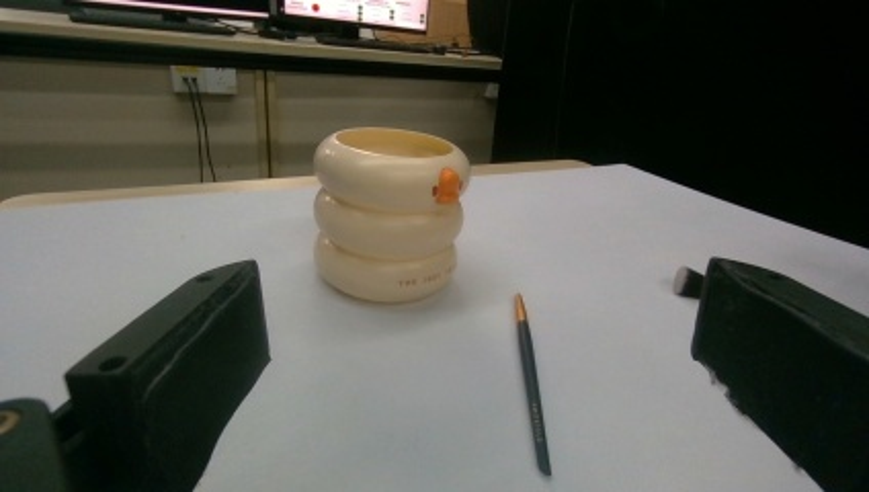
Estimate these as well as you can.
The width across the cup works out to 9.6 cm.
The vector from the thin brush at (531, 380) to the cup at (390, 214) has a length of 12.5 cm.
